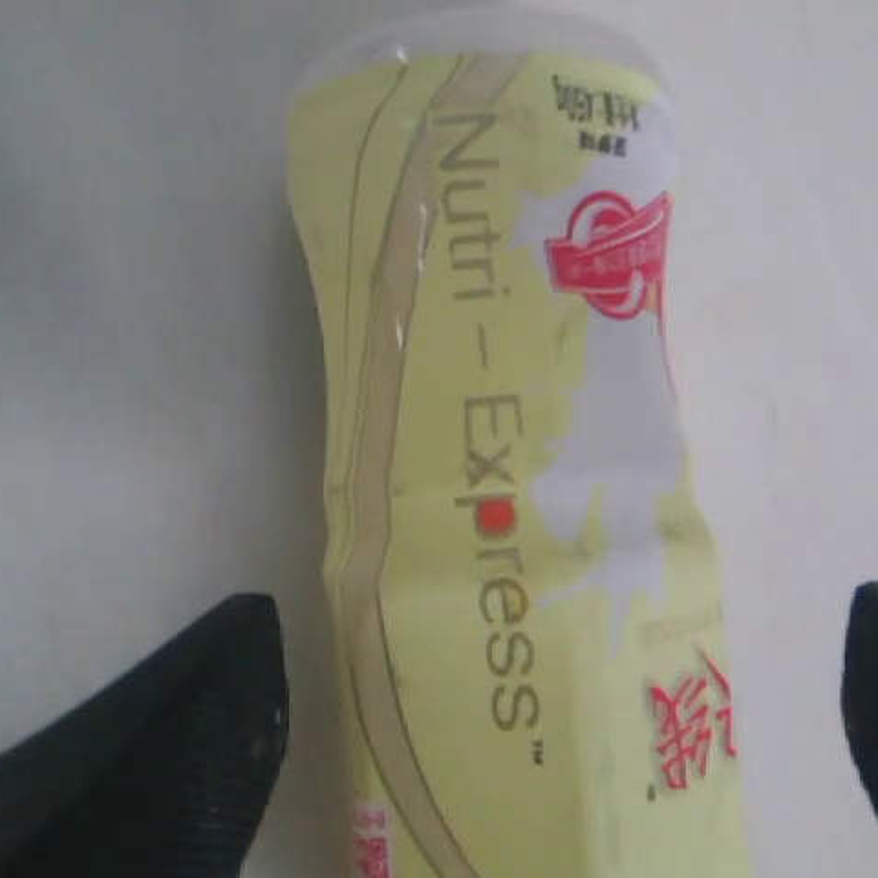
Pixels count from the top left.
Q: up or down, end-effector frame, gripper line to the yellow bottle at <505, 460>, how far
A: up by 2.3 centimetres
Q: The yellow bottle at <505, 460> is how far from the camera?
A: 12.3 centimetres
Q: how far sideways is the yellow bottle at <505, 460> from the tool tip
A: left by 0.8 centimetres
